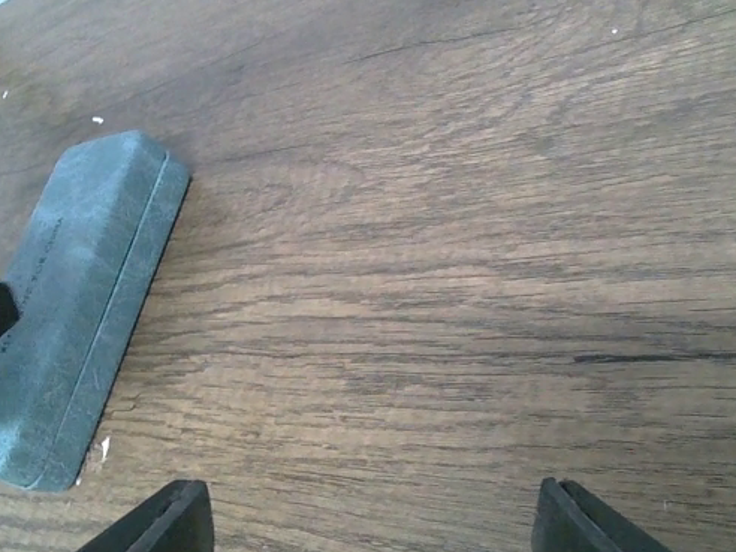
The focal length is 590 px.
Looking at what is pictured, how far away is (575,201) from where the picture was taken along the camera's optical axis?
180 mm

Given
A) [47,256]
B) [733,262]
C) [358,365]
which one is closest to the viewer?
[733,262]

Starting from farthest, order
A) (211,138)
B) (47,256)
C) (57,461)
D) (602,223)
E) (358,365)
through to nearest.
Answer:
(211,138)
(47,256)
(57,461)
(358,365)
(602,223)

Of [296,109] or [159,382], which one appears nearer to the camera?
[159,382]

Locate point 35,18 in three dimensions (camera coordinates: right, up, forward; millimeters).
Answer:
(-312, 241, 552)

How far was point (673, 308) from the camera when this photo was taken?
0.495 ft

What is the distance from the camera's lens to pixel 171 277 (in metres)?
0.265

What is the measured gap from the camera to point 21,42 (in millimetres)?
541

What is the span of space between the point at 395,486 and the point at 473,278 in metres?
0.068

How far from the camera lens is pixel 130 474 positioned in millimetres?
222

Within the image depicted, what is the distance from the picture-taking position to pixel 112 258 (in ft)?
0.832

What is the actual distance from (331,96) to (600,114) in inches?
4.80

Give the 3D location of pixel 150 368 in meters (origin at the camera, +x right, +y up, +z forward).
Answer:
(-0.092, -0.039, 0.245)

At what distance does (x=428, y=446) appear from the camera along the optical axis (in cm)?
16.7

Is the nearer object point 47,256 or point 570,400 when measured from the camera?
point 570,400

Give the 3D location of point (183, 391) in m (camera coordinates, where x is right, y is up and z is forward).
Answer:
(-0.073, -0.046, 0.229)

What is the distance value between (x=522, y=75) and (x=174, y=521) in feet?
0.624

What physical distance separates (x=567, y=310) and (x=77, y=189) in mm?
228

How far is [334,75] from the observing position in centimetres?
27.1

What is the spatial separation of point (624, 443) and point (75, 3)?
558mm

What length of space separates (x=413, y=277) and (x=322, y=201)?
6.0cm

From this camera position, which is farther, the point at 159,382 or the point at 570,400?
the point at 159,382

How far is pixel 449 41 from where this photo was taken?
0.242 m
